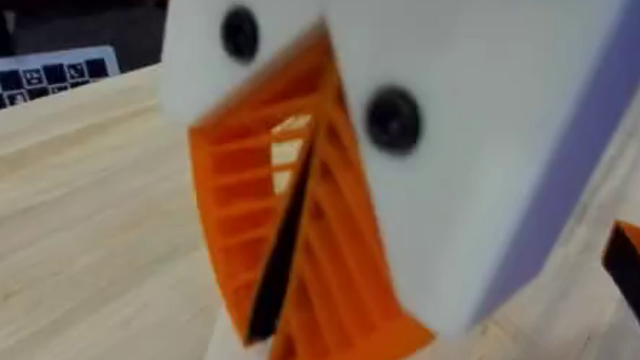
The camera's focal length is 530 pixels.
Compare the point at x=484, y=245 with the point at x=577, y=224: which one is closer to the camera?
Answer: point at x=484, y=245
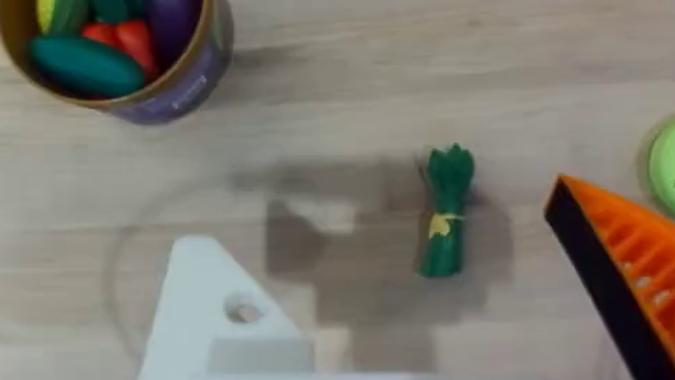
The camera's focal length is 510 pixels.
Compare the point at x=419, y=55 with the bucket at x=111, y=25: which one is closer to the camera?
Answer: bucket at x=111, y=25
